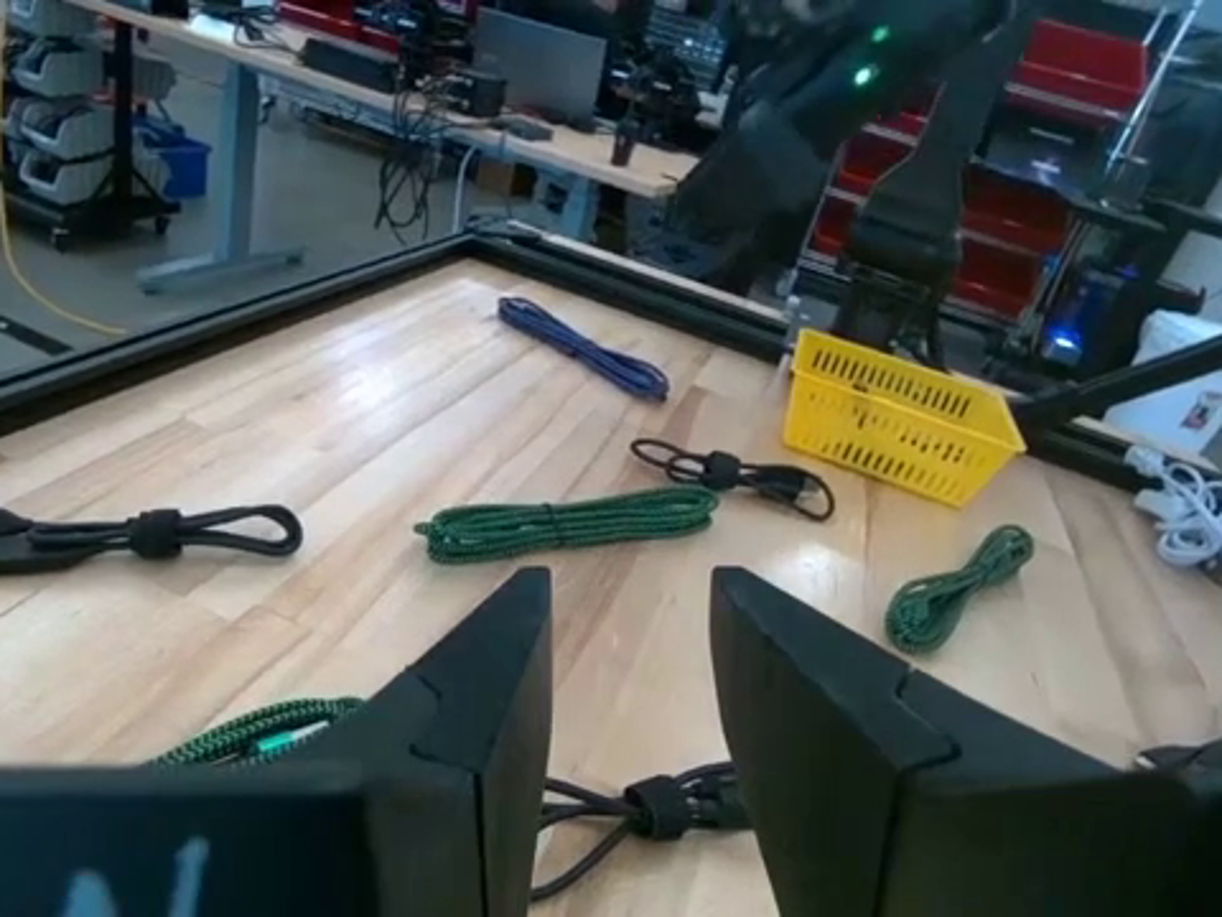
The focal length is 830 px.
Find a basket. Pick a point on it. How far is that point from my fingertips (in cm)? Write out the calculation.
Where the fingertips would meet: pixel (638, 610), depth ≈ 11.0 cm
Basket: pixel (892, 419), depth ≈ 53.3 cm
Forward = object depth - fingertip depth = 53.3 - 11.0 = 42.3 cm
Right of the fingertips ≈ 20.4 cm
Down from the fingertips ≈ -4.9 cm
Straight-line distance = √(forward² + right² + down²) = √(42.3² + 20.4² + (-4.9)²) = 47.2 cm
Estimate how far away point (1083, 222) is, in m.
3.643
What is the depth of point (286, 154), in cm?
442.4
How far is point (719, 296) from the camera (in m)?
0.838
